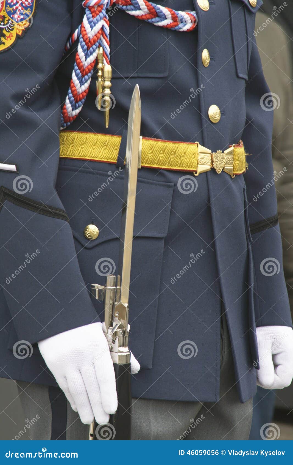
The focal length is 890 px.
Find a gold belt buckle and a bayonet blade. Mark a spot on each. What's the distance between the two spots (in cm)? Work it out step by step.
Gold belt buckle: pixel (215, 160), depth ≈ 168.2 cm
Bayonet blade: pixel (128, 205), depth ≈ 145.2 cm
Offset across the image ≈ 18.3 cm
Depth offset = 168.2 − 145.2 = 23.0 cm
Distance = √(offset across the image² + depth offset²) = √(18.3² + 23.0²) = 29.4 cm
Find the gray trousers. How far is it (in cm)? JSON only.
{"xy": [147, 413], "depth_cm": 162.0}
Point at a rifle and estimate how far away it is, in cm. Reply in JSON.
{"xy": [120, 290], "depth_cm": 147.7}
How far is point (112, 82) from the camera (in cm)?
161.5
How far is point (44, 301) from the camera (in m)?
1.498
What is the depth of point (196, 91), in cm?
166.6
